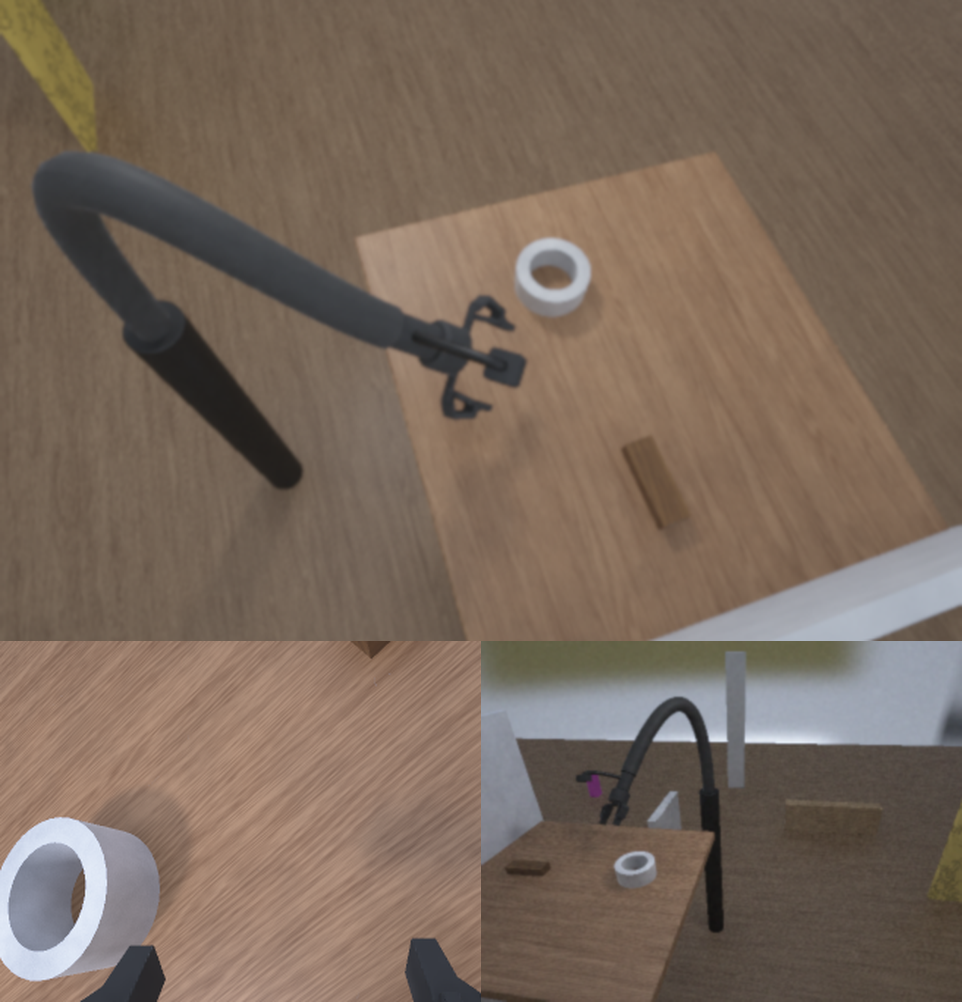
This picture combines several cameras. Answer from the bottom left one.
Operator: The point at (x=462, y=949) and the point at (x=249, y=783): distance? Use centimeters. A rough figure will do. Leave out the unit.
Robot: 18
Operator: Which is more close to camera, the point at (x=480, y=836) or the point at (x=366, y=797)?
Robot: point at (x=480, y=836)
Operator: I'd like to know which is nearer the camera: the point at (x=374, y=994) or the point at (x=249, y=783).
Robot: point at (x=374, y=994)
